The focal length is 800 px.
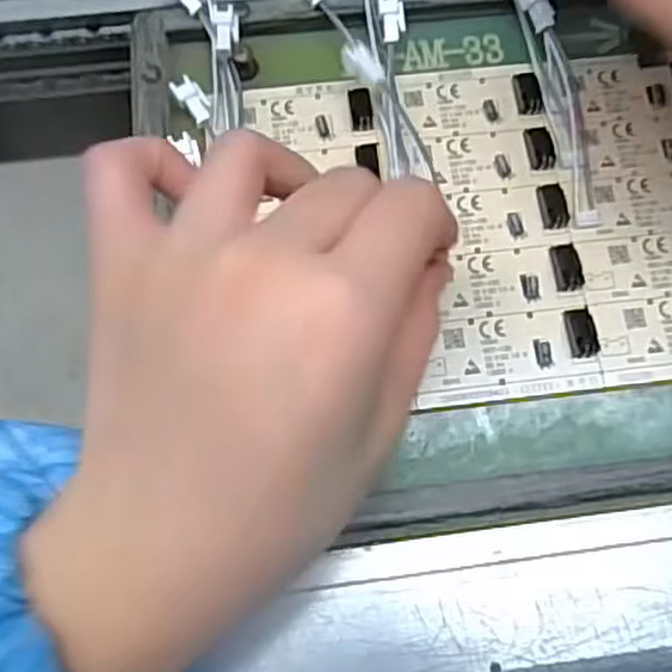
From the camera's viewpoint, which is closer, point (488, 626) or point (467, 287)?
point (488, 626)

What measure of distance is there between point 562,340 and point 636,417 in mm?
35

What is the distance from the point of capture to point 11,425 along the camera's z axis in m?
0.231

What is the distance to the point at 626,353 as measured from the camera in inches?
11.06

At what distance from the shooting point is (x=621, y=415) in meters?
0.276

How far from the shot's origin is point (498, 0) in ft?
1.013

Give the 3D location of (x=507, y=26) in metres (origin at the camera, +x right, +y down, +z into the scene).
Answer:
(0.070, -0.126, 0.312)

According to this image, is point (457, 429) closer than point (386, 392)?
No

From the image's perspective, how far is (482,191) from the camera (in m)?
0.295

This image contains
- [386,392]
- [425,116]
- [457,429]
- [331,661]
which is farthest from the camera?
[425,116]

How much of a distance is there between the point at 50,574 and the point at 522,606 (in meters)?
0.139

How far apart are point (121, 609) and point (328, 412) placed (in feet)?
0.203

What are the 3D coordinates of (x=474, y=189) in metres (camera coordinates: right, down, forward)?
(0.052, -0.056, 0.295)

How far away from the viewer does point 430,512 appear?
25.8cm

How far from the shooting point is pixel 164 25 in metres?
0.305

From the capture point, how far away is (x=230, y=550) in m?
0.183

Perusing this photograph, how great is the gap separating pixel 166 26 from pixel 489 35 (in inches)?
5.10

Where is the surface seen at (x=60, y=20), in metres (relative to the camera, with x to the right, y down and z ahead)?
(-0.112, -0.128, 0.316)

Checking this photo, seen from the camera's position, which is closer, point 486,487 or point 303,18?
point 486,487

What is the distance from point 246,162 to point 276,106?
10.7cm

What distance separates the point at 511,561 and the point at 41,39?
268 millimetres

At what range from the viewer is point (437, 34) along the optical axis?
0.313 m

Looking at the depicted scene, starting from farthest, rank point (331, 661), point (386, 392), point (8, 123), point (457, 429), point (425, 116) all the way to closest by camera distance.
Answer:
point (8, 123) > point (425, 116) > point (457, 429) > point (331, 661) > point (386, 392)
